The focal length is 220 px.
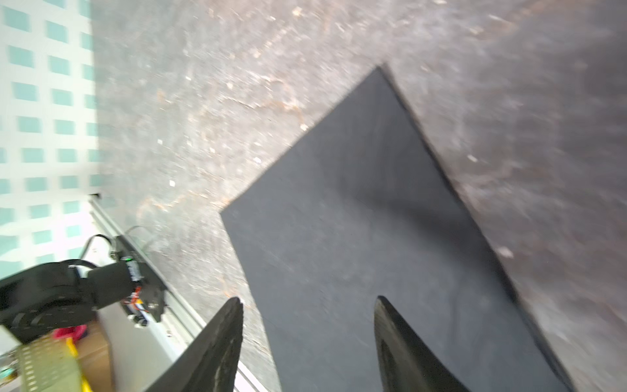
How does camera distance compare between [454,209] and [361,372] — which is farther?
[361,372]

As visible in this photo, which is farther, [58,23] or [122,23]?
[58,23]

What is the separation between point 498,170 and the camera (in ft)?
0.36

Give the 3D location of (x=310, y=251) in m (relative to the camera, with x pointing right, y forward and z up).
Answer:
(0.002, 0.177, -0.048)

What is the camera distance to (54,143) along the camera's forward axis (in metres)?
0.49

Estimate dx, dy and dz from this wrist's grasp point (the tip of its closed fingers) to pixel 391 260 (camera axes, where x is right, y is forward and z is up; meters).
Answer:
(0.055, 0.047, 0.007)

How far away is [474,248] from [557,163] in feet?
0.17

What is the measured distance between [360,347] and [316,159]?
13.4 centimetres

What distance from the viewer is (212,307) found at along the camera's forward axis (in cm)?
27.6

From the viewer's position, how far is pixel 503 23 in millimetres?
103

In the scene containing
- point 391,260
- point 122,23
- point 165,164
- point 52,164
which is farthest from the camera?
point 52,164

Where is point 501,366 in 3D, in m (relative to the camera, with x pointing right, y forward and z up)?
(0.102, 0.115, -0.088)

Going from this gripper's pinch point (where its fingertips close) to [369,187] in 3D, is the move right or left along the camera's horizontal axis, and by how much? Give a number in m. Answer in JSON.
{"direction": "right", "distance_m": 0.042}

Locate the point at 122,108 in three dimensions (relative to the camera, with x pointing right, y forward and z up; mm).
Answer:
(-321, 380, 128)

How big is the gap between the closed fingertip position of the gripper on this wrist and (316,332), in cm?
10.8

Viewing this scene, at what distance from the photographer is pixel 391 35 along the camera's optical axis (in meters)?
0.13

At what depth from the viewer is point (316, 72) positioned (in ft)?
0.52

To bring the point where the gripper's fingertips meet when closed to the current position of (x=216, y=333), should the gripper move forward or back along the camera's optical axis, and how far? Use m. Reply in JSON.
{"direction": "back", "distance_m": 0.021}

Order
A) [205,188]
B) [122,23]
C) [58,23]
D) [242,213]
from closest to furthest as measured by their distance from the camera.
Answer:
[242,213] < [205,188] < [122,23] < [58,23]

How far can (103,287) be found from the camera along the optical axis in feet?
1.11

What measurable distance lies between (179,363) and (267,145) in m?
0.15

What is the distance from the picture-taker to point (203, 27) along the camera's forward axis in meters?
0.23

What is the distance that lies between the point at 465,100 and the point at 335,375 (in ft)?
0.67

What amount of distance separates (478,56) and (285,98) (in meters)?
0.12

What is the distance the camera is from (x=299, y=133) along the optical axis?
0.570 ft

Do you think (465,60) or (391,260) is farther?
(391,260)

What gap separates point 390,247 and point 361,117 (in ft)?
0.27
